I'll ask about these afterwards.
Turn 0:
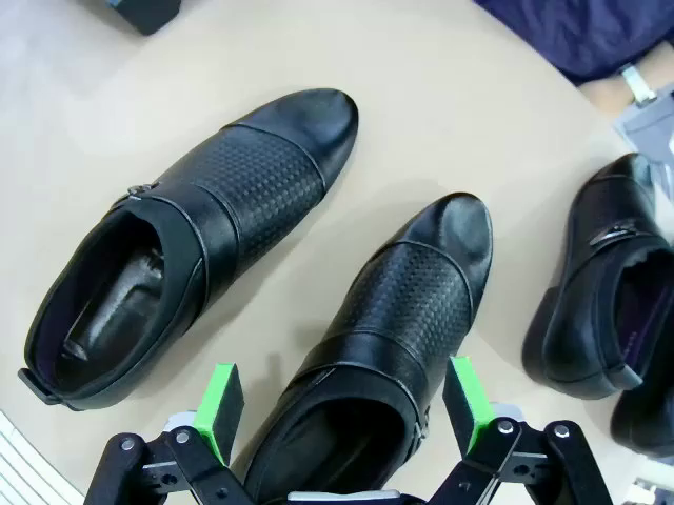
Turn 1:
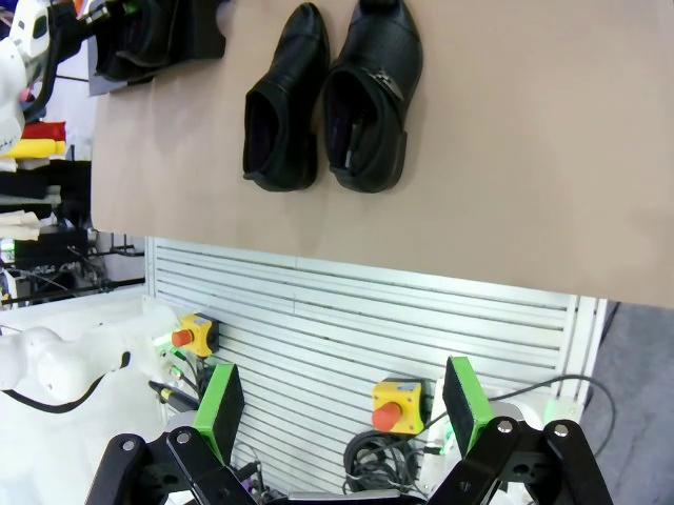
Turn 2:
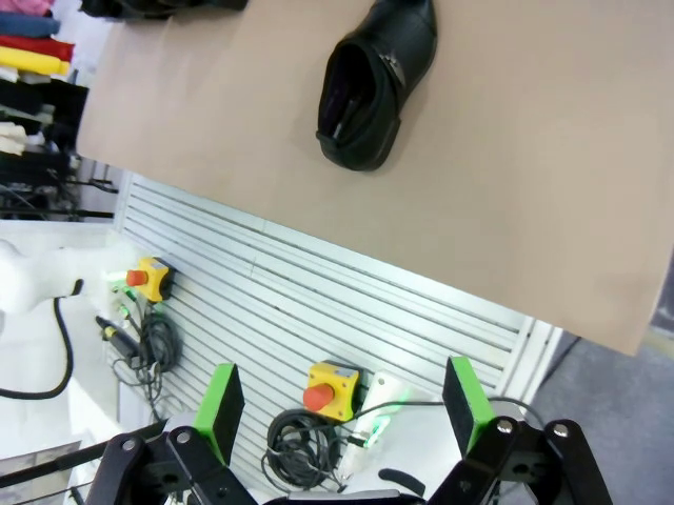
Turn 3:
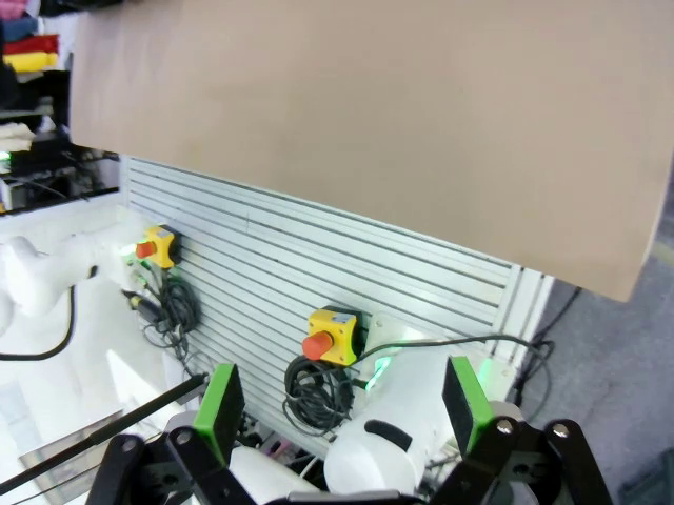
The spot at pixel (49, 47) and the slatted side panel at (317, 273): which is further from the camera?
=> the spot at pixel (49, 47)
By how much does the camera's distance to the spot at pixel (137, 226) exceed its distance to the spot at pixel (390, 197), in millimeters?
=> 497 mm
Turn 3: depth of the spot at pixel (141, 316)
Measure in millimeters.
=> 1004 mm
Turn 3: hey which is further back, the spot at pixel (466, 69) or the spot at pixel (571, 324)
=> the spot at pixel (571, 324)
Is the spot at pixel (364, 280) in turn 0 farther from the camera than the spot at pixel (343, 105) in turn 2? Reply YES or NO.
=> NO
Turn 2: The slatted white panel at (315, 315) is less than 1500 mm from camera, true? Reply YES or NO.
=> YES
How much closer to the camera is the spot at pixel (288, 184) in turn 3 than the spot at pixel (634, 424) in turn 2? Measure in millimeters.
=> 467 mm
